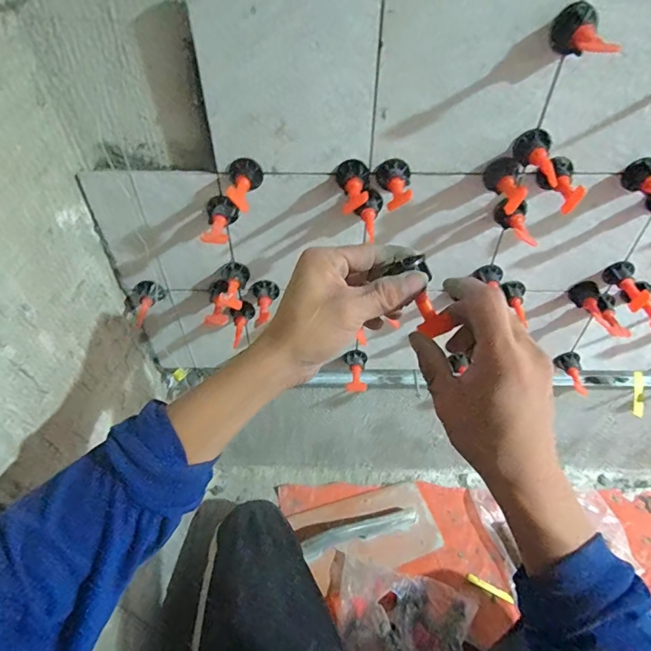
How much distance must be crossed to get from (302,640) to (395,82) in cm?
64.0

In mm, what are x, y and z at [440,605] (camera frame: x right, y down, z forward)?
(192, 470, 721)

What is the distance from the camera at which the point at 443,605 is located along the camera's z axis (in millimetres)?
722

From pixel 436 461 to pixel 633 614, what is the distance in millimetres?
659

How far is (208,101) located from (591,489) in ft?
3.037

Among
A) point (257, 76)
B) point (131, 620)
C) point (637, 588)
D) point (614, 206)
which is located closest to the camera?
point (637, 588)

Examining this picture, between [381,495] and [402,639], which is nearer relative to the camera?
[402,639]

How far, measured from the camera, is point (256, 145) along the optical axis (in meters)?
0.402

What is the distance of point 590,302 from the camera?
508 mm

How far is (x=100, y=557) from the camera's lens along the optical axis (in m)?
0.271

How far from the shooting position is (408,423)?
30.63 inches

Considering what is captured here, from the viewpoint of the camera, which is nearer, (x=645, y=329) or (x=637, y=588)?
(x=637, y=588)

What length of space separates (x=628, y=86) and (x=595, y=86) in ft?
0.090

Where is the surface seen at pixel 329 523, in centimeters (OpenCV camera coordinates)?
(0.7, 37.9, 82.4)

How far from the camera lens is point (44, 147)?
38.5 centimetres

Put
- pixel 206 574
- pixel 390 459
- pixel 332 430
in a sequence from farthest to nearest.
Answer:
1. pixel 390 459
2. pixel 332 430
3. pixel 206 574

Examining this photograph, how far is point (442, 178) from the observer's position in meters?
0.425

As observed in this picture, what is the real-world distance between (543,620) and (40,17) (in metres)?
0.566

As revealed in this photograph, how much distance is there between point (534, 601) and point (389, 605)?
0.544 m

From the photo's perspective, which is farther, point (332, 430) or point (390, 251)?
point (332, 430)

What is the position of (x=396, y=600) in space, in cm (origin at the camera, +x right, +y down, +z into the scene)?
(12.0, 46.3, 72.5)

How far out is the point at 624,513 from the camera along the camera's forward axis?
0.850 metres

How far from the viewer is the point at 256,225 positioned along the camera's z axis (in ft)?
1.519
